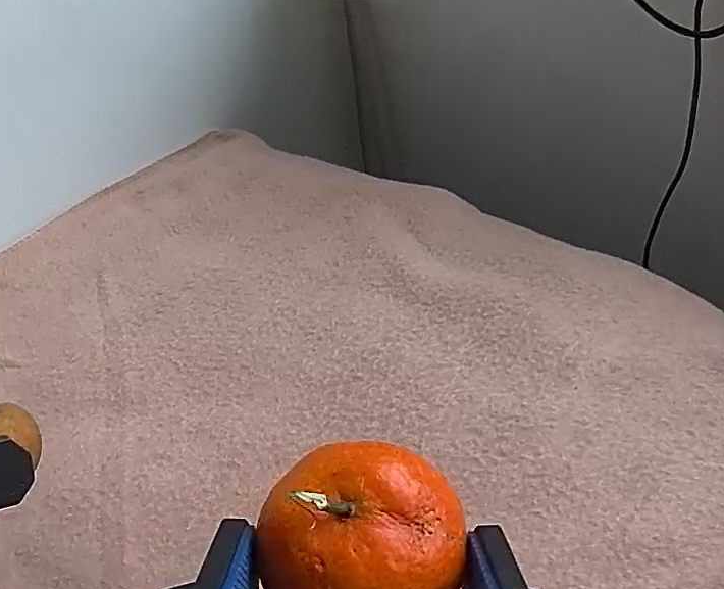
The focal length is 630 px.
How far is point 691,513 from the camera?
0.166 m

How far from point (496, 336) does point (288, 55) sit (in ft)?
0.986

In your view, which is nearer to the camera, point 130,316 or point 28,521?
point 28,521

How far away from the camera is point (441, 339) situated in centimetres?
23.8

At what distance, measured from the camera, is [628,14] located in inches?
12.73

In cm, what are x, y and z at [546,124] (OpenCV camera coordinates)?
(12.4, -11.8, 40.5)

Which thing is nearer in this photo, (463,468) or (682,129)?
(463,468)

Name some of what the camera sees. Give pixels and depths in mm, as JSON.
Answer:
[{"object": "tangerine", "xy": [363, 545], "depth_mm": 99}]

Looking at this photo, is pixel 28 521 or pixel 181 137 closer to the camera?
pixel 28 521

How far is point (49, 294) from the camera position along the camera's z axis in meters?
0.291

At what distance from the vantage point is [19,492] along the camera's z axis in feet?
0.468

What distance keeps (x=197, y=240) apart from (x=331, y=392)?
5.18 inches

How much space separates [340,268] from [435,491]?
6.94 inches

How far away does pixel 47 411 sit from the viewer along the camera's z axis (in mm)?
230

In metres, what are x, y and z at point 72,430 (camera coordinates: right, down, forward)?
(-0.112, 0.050, 0.220)

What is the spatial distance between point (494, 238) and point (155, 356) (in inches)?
6.23

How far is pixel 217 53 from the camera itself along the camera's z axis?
39.1 centimetres

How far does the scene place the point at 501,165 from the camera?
0.451 m
